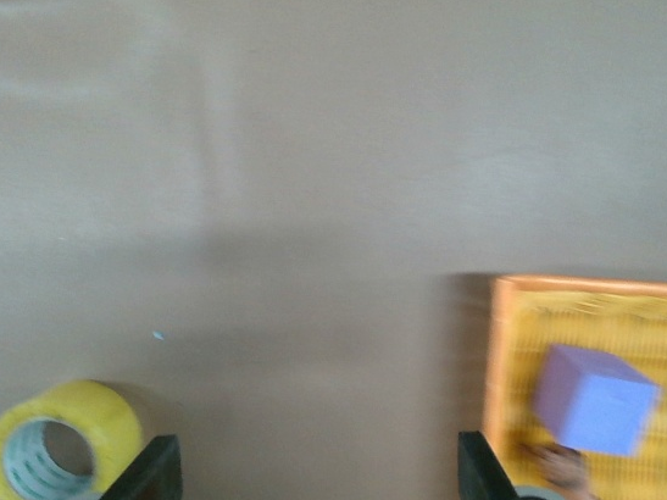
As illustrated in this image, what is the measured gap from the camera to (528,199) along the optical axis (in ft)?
1.33

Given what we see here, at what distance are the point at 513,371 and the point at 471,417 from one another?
58mm

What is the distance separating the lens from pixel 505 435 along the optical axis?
0.40 metres

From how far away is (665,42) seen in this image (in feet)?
1.29

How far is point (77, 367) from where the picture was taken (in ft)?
1.44

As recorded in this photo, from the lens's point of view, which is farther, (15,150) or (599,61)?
(15,150)

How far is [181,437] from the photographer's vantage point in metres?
0.43

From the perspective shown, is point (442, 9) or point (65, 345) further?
point (65, 345)

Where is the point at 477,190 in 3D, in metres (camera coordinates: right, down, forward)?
(0.125, -0.051, 0.408)

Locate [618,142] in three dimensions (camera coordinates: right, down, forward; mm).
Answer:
(247, -93, 399)

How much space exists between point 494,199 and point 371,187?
108mm

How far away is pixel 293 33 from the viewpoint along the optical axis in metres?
0.41

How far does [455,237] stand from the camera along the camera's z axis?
16.15 inches

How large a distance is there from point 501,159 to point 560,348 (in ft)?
0.55

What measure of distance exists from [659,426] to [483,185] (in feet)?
0.87

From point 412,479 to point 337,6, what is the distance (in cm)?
42.5

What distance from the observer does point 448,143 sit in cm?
40.9

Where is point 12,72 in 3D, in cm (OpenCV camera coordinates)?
(-28.4, -15.7, 43.4)

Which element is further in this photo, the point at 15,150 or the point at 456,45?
the point at 15,150

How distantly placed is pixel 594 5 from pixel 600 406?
0.33m

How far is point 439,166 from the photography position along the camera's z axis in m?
0.41
